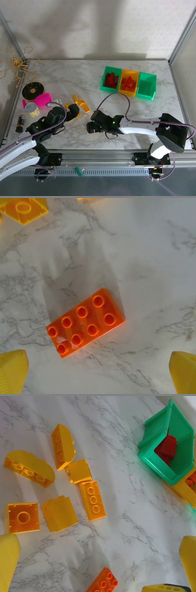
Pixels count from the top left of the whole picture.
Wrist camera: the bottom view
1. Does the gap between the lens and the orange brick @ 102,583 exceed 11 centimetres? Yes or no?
Yes
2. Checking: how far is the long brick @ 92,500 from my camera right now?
About 27 centimetres
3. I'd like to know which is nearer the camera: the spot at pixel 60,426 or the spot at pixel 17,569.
The spot at pixel 17,569
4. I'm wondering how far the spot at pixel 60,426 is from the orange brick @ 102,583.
About 24 centimetres
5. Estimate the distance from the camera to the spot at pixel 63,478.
About 26 centimetres
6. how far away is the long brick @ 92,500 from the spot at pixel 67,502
About 6 centimetres
